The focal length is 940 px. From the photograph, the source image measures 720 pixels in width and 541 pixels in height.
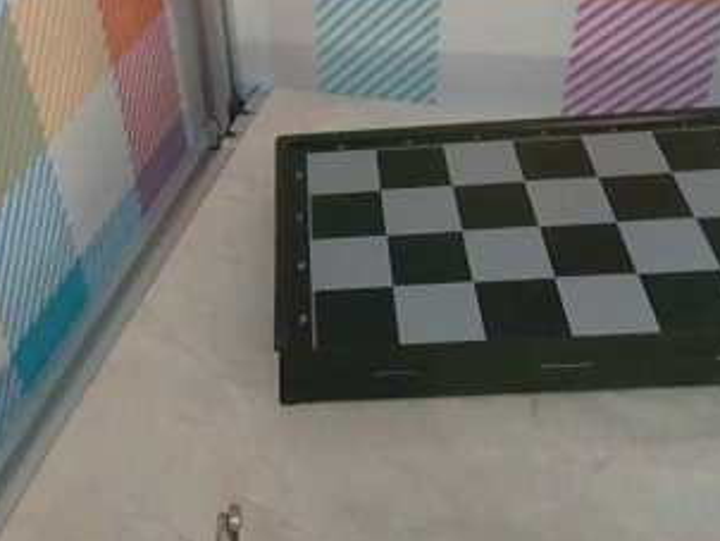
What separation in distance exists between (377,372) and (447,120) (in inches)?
10.14

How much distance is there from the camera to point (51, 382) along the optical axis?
0.514 m

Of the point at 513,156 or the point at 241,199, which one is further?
the point at 241,199

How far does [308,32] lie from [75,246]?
23.8 cm

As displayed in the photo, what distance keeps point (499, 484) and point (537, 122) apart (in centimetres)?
23.8

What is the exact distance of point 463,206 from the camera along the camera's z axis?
526 mm

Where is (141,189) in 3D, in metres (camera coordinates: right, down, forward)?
(-0.157, -0.058, 0.661)

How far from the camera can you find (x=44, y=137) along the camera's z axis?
51.8 cm

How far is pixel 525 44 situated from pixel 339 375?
30.3cm

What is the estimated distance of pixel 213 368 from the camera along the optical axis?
49.4 cm

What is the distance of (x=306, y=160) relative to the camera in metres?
0.561

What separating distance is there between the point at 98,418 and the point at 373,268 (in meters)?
0.161

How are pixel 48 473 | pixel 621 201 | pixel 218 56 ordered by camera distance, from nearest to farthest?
pixel 48 473, pixel 621 201, pixel 218 56

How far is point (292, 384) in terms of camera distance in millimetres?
466

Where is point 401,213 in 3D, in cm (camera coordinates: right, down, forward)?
(2.1, -3.1, 52.3)

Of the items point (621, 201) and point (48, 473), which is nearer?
point (48, 473)

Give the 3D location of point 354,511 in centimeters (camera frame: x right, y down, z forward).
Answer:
(-0.3, 11.0, 42.8)

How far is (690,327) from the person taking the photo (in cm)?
45.7

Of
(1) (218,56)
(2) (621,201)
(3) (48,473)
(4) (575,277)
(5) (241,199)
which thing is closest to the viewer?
(3) (48,473)

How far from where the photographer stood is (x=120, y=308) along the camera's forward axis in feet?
1.791

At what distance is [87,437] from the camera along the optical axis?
0.459 meters

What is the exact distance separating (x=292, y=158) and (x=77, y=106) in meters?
0.134

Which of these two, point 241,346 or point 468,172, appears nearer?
point 241,346
